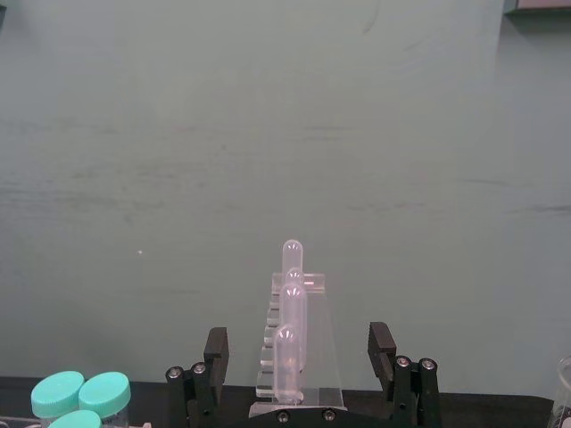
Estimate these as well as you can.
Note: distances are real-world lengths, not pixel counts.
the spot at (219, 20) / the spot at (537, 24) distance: 49.6 cm.
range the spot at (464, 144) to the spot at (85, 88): 65.0 cm.
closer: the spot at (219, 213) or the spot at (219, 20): The spot at (219, 20).
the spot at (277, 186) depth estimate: 62.4 cm.
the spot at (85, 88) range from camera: 59.3 cm.
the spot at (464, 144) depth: 59.0 cm.
